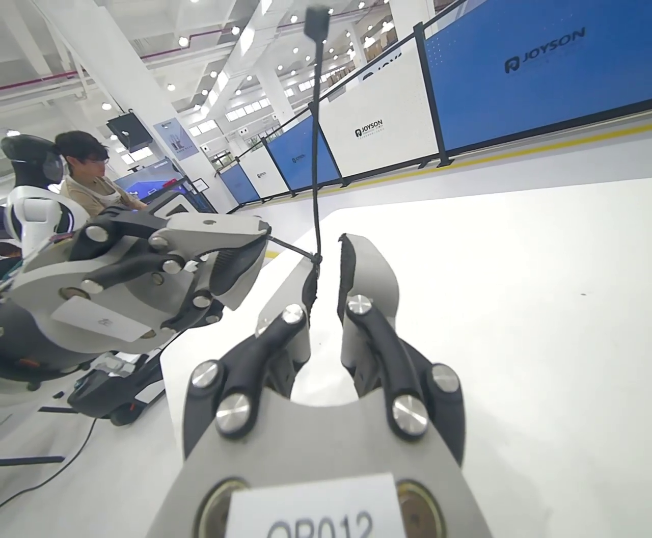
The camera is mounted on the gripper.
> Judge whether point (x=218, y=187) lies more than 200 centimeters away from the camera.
Yes
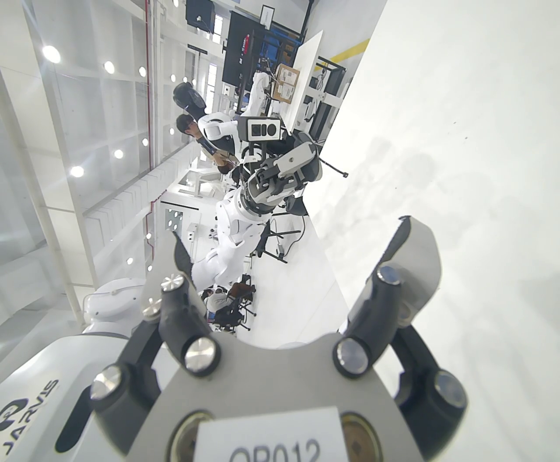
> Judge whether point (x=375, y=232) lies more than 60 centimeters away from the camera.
No
